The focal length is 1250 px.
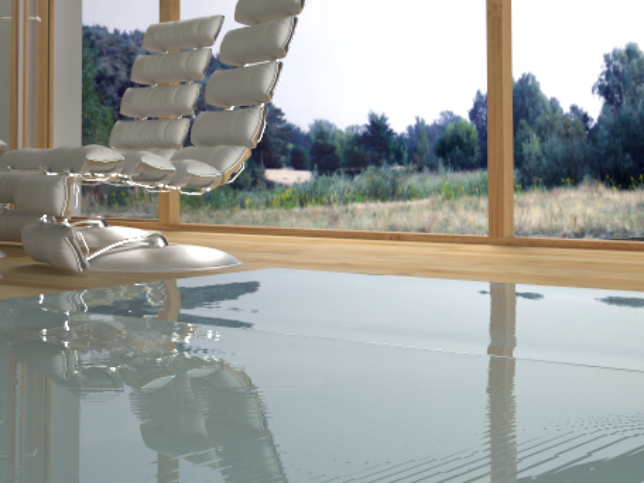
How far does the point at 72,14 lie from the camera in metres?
6.88

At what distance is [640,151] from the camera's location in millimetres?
4578

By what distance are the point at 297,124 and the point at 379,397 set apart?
3801mm

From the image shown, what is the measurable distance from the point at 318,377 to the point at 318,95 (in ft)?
11.7

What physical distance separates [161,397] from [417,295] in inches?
54.8

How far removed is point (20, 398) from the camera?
192 cm

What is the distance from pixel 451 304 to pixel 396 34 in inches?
95.9

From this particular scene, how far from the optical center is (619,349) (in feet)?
7.60

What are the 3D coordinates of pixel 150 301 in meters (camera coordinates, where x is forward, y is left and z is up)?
(3.16, 0.42, -0.14)

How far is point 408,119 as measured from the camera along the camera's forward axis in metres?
5.23

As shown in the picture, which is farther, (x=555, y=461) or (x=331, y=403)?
(x=331, y=403)

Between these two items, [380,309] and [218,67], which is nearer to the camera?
[380,309]

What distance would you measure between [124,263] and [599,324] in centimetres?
179

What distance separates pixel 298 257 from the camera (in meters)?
4.45

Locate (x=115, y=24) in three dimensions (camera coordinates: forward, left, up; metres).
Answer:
(20.71, 3.44, 3.60)

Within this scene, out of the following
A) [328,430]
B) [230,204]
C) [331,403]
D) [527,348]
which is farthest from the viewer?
[230,204]

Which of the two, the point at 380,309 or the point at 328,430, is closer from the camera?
the point at 328,430

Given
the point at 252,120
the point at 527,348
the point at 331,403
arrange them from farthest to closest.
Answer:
the point at 252,120, the point at 527,348, the point at 331,403

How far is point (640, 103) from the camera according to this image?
4565mm

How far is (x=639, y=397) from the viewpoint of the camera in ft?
6.12

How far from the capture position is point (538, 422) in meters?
1.70

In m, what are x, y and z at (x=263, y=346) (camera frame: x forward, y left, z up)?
(2.40, 0.11, -0.20)

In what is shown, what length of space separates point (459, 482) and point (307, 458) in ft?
0.68
